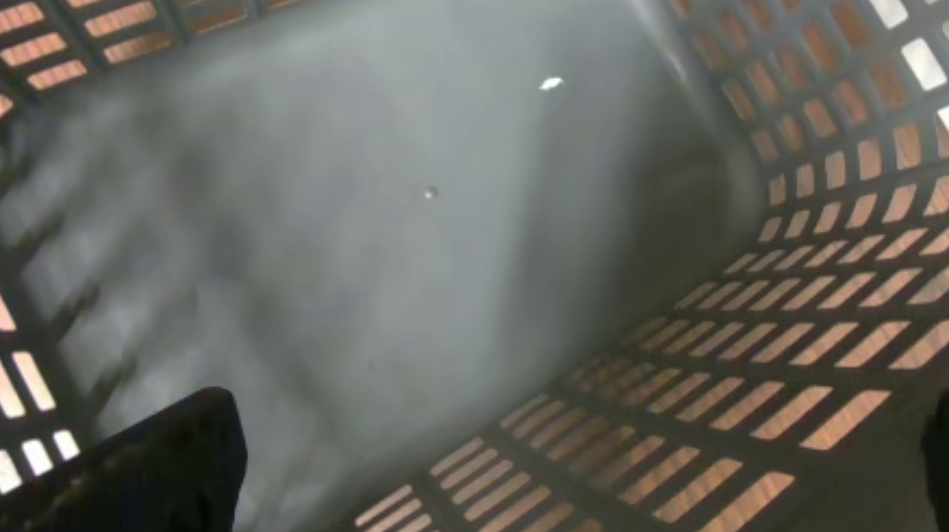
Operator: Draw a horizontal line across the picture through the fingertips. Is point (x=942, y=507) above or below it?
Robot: below
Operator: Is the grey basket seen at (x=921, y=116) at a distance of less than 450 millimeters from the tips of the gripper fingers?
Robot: yep
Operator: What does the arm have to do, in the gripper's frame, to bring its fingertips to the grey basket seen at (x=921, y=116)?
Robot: 168 millimeters right / 50 millimeters down / 253 millimeters forward
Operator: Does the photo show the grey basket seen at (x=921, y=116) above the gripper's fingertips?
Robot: yep
